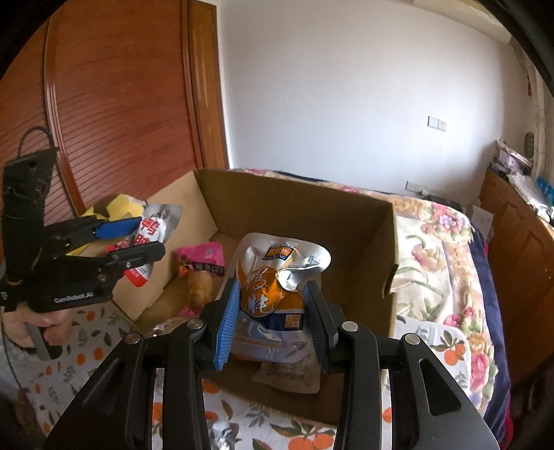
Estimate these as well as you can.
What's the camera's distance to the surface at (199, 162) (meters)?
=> That's 1.094 m.
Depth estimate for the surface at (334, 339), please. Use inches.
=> It's roughly 2.8 in from the lens.
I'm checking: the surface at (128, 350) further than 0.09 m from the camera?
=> no
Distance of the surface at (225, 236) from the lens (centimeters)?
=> Roughly 38.1 cm.
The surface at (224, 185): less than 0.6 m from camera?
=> yes
